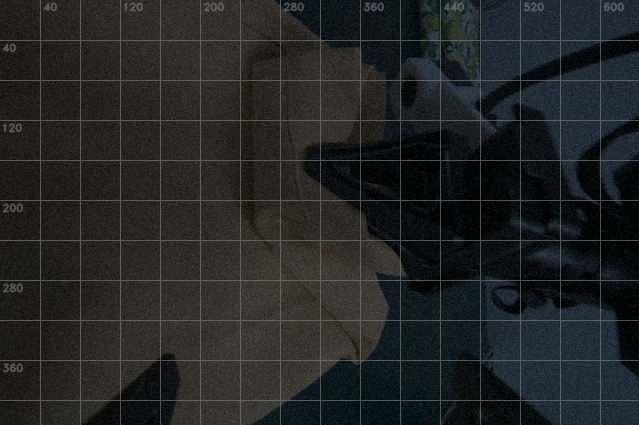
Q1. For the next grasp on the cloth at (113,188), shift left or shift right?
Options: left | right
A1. left

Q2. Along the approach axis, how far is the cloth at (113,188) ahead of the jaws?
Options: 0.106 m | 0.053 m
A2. 0.053 m

